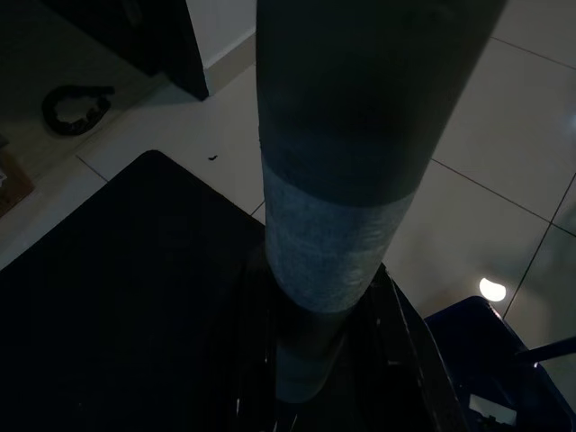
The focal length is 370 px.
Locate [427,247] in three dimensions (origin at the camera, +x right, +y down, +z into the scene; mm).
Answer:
(332, 77, 841)

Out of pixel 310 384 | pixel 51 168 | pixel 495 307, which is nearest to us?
pixel 310 384

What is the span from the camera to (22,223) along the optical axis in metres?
0.908

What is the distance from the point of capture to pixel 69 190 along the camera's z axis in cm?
94.7

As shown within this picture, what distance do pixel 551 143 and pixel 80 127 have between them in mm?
1279

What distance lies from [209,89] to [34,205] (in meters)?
0.554

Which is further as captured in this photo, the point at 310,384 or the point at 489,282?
the point at 489,282

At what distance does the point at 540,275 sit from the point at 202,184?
828 mm

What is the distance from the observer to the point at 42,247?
34.56 inches

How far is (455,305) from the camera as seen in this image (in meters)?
0.661

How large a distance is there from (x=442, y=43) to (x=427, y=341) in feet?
0.169

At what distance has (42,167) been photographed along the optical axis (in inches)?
38.67

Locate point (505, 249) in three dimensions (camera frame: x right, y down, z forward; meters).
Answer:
(0.511, 0.081, 0.831)

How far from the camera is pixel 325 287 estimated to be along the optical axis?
62mm

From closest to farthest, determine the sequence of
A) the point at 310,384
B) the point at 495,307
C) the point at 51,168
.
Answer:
the point at 310,384
the point at 495,307
the point at 51,168

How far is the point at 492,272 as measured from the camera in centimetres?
81.3

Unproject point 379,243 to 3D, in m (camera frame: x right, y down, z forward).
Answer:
(0.018, 0.005, 0.069)

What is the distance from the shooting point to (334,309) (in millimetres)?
69

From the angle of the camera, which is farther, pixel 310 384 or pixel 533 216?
pixel 533 216

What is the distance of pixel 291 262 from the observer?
0.199 ft

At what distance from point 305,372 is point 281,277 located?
1.64 inches

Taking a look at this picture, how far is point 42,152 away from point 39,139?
0.051 metres

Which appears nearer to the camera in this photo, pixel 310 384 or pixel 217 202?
pixel 310 384
